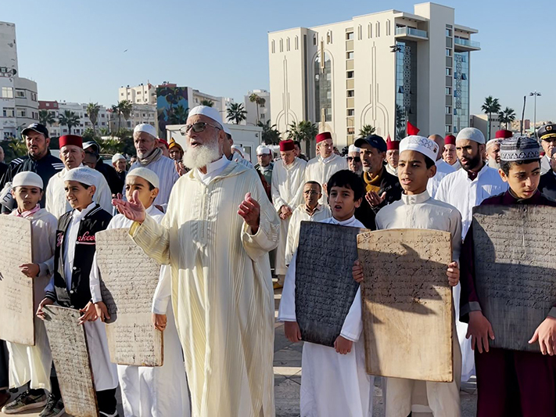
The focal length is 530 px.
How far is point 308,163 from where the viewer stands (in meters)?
8.27

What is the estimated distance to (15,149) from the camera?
2022 inches

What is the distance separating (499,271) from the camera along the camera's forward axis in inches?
115

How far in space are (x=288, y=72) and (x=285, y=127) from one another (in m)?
7.23

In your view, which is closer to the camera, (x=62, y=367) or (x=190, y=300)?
(x=190, y=300)

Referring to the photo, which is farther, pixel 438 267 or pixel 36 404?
pixel 36 404

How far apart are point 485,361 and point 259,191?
64.9 inches

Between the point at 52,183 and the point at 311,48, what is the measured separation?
67.4 m

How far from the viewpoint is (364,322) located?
3172 millimetres

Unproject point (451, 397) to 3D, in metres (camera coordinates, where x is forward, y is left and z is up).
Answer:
(3.13, -1.02, -1.12)

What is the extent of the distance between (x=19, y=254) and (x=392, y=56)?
63.1 m

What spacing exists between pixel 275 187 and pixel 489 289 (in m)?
5.81

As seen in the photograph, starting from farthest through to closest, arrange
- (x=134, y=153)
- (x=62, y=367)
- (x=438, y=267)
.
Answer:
(x=134, y=153) → (x=62, y=367) → (x=438, y=267)

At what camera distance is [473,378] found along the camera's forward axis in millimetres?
4431

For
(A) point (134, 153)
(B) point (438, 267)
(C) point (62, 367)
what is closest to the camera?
(B) point (438, 267)

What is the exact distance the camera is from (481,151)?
5.20m

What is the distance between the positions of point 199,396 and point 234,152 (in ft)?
19.3

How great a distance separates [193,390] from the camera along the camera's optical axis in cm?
325

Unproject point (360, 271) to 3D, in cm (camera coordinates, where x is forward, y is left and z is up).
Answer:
(314, -49, -37)

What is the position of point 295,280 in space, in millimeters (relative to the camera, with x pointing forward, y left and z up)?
(3396, -115, -460)

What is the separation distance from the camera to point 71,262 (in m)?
3.86

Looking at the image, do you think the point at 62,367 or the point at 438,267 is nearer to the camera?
the point at 438,267

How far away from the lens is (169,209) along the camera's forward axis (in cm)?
351
